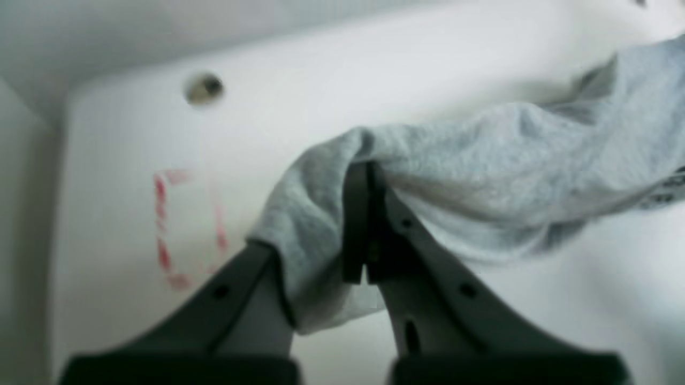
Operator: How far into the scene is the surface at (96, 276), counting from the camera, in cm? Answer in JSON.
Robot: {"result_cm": 36.3}
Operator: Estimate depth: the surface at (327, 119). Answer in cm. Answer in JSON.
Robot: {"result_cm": 45.2}
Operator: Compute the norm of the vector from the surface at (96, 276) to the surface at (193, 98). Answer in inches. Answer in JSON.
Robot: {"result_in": 11.9}
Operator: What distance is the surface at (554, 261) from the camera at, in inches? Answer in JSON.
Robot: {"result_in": 13.7}
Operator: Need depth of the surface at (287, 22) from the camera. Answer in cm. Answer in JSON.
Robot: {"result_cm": 52.8}
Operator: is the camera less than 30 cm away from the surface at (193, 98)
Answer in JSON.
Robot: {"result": false}
